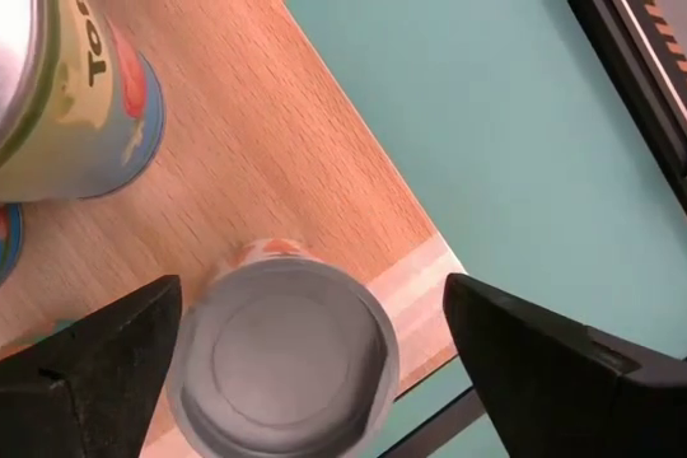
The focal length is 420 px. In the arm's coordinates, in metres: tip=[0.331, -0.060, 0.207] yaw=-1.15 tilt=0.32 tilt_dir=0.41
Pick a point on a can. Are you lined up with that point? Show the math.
Can: pixel (22, 107)
Spot straight below the gripper: (314, 278)
Gap right in the image ≈ -0.055 m
Gap up in the image ≈ 0.040 m
Image right, in the arm's axes = (cos(yaw), sin(yaw)) = (cos(-1.15), sin(-1.15)) = (0.408, -0.913)
Image up, in the arm's axes = (-sin(yaw), cos(yaw)) = (0.913, 0.408)
Move = gap right * image right + gap up * image up = -0.055 * (0.408, -0.913) + 0.040 * (0.913, 0.408) = (0.014, 0.067) m
New position = tip + move = (0.331, -0.060) + (0.014, 0.067) = (0.345, 0.007) m
Length of the move = sqrt(0.014^2 + 0.067^2) = 0.068 m
Lined up (within 0.02 m)? 0.068 >= 0.02, so no
